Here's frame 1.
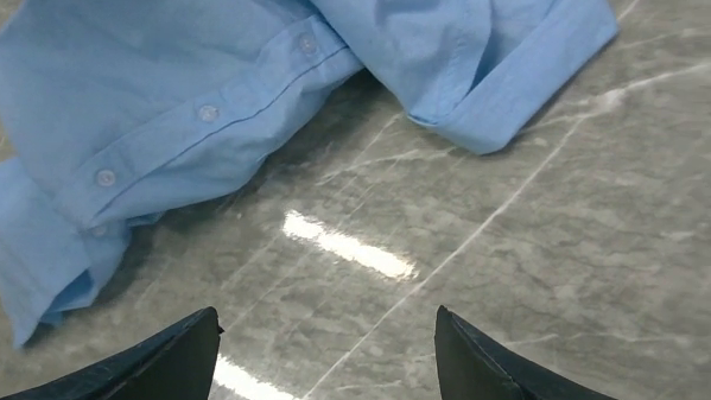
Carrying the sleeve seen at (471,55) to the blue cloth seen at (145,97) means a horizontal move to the left in the frame.
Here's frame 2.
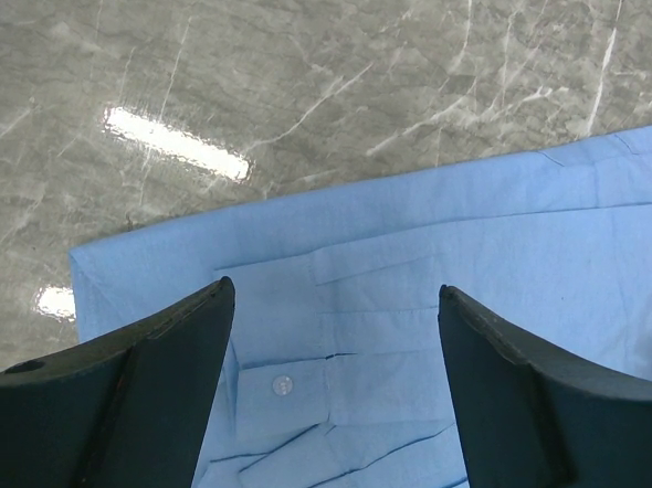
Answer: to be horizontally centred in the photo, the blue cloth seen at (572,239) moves left.
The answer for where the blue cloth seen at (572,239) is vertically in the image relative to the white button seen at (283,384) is up.
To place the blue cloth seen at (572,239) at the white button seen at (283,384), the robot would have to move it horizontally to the left in the image.
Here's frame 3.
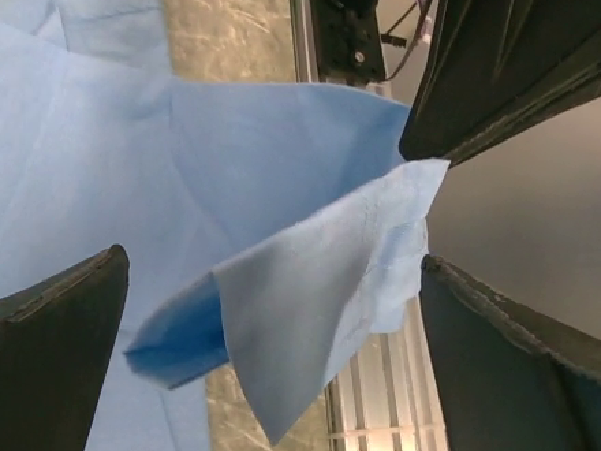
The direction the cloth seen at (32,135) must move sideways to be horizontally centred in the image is right.
